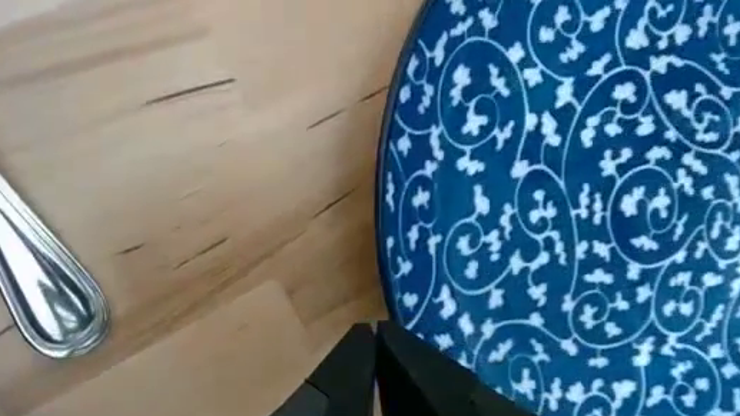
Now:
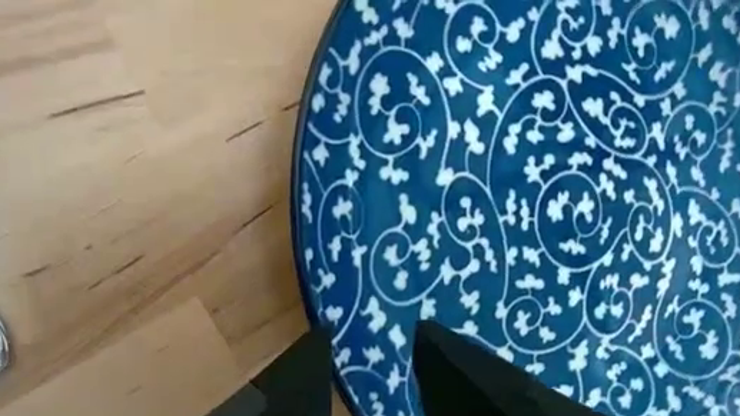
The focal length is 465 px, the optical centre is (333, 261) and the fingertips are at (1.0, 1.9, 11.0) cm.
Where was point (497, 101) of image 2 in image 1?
[576, 93]
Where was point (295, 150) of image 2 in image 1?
[381, 140]
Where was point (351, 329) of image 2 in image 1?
[424, 316]
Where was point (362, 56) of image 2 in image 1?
[447, 47]
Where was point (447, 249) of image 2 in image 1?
[518, 241]
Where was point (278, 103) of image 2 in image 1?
[357, 93]
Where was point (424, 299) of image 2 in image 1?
[493, 289]
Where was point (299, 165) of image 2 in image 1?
[385, 155]
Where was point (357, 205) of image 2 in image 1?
[434, 195]
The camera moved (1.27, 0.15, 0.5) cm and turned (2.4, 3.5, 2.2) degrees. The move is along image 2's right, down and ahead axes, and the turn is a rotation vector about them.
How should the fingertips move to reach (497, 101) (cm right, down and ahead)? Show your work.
Match in image 1: (576, 93)
Lens distortion: small
Corrected for the turn = (576, 93) rotated by (-2.4, -3.5, -2.2) degrees = (532, 111)
Shift in x = 532 − 497 = 35 px
Pixels from centre = 532 − 333 = 199 px
Depth = (focal length × move right − pixels from centre × move ahead) ÷ shift = (465 × 1.27 − 199 × 0.5) ÷ 35 = (590.55 − 99.5) ÷ 35 = 491.05 ÷ 35 = 14.0 cm
Right of the camera = (x − centre x) × depth ÷ focal length = (497 − 333) × 14.0 ÷ 465 = 4.9 cm
Down from the camera = (y − centre y) × depth ÷ focal length = (101 − 261) × 14.0 ÷ 465 = -4.8 cm
From the fingertips = (right, down, depth) − fingertips = (4.9, -4.8, 14.0) − (1.0, 1.9, 11.0) = (3.9, -6.7, 3.0) cm
Between the fingers? no
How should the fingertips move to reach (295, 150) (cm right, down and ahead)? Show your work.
Match in image 1: (381, 140)
Lens distortion: small
Corrected for the turn = (381, 140) rotated by (-2.4, -3.5, -2.2) degrees = (348, 160)
Shift in x = 348 − 295 = 53 px
Pixels from centre = 348 − 333 = 15 px
Depth = (focal length × move right − pixels from centre × move ahead) ÷ shift = (465 × 1.27 − 15 × 0.5) ÷ 53 = (590.55 − 7.5) ÷ 53 = 583.05 ÷ 53 = 11.0 cm
Right of the camera = (x − centre x) × depth ÷ focal length = (295 − 333) × 11.0 ÷ 465 = -0.9 cm
Down from the camera = (y − centre y) × depth ÷ focal length = (150 − 261) × 11.0 ÷ 465 = -2.6 cm
From the fingertips = (right, down, depth) − fingertips = (-0.9, -2.6, 11.0) − (1.0, 1.9, 11.0) = (-1.9, -4.5, 0.0) cm
Between the fingers? no
